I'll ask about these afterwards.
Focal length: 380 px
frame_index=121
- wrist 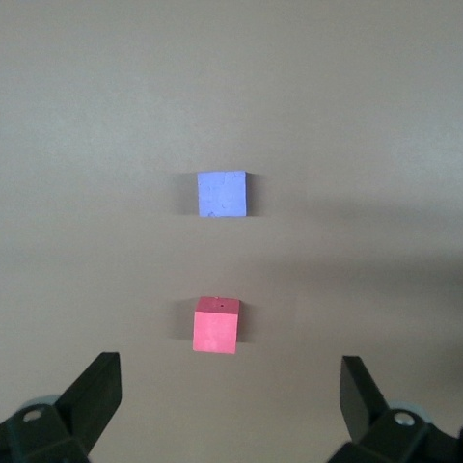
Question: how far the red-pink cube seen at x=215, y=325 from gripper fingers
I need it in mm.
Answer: 363

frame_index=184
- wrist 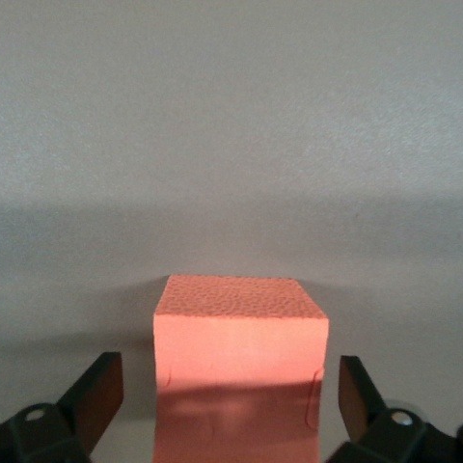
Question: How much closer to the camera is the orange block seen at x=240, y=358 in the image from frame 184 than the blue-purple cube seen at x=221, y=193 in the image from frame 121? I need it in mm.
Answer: 369

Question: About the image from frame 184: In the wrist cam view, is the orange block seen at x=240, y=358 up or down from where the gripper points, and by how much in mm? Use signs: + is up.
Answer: +28

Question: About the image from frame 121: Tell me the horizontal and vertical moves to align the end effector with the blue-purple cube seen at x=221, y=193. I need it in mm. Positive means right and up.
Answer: [-34, +88]

